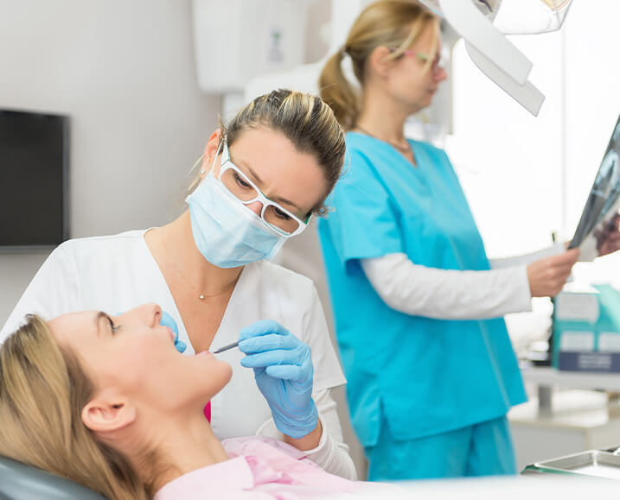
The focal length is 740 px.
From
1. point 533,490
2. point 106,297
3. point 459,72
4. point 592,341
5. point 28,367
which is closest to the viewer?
point 533,490

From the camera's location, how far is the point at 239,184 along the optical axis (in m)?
1.25

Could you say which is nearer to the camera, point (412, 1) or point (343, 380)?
point (343, 380)

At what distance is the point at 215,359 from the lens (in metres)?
1.13

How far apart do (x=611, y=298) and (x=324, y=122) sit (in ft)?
6.02

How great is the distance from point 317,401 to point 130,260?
419 millimetres

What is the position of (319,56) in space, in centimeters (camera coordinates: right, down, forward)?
(3, -71, 272)

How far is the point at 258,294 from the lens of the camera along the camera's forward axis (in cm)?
137

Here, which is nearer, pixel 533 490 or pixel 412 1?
pixel 533 490

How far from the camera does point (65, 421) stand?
99 centimetres

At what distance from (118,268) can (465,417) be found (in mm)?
958

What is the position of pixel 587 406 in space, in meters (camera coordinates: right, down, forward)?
(1.13, 0.63, 3.02)

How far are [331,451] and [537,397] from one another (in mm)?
2006

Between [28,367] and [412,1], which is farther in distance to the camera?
[412,1]

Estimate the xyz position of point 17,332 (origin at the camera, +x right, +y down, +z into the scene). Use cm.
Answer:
(-43, 12, 108)

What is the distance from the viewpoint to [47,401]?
100 centimetres

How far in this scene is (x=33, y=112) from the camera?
6.05 ft

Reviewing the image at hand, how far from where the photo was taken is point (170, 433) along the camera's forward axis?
108 cm

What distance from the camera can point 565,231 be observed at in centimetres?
335

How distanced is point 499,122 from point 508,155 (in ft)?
0.51

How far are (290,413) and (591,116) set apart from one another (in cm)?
266

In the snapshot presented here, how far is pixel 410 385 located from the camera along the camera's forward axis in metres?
1.81

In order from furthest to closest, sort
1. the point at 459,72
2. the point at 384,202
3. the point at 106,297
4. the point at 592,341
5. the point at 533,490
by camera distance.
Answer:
the point at 459,72 → the point at 592,341 → the point at 384,202 → the point at 106,297 → the point at 533,490
